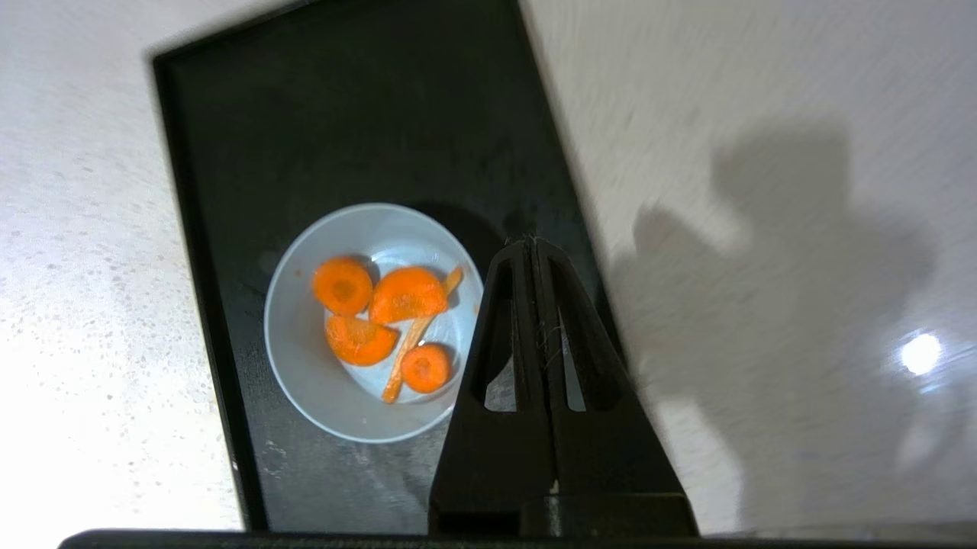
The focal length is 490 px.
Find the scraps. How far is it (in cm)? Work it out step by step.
Location: (405, 293)
Opposite edges: (372, 300), (445, 287)
Span in pixels = √((445 − 372)² + (300 − 287)²) = 74 px
Physical span ≈ 4.3 cm
Distance = focal length × physical span / span in pixels = 490 × 4.3 / 74 = 28.5 cm
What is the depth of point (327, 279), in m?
0.279
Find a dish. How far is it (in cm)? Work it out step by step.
Location: (305, 365)
Opposite edges: (340, 437), (396, 205)
Span in pixels = √((396 − 340)² + (437 − 205)²) = 239 px
Physical span ≈ 12.7 cm
Distance = focal length × physical span / span in pixels = 490 × 12.7 / 239 = 26.0 cm
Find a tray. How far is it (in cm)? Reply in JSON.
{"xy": [343, 115], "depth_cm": 31.6}
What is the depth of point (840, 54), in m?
0.277
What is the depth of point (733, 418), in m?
0.268
